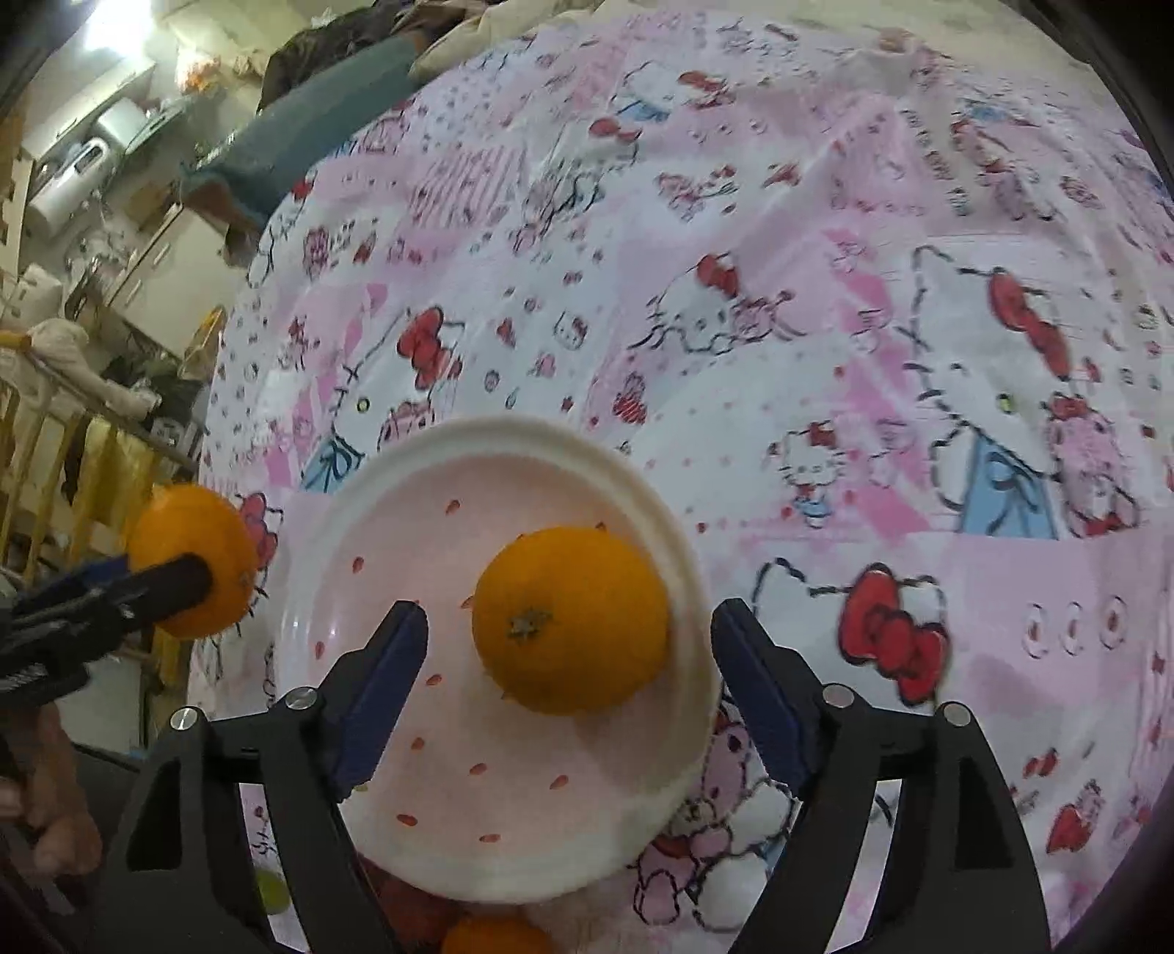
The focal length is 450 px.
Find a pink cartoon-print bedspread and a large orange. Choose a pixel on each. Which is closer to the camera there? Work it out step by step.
Pink cartoon-print bedspread: pixel (862, 299), depth ≈ 15.5 cm
Large orange: pixel (569, 607), depth ≈ 12.0 cm
Compare the depths: 12.0 < 15.5
Answer: large orange
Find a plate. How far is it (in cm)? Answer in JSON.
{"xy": [491, 800], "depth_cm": 14.8}
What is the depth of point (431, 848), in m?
0.132
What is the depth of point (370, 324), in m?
0.284
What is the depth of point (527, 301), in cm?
21.7
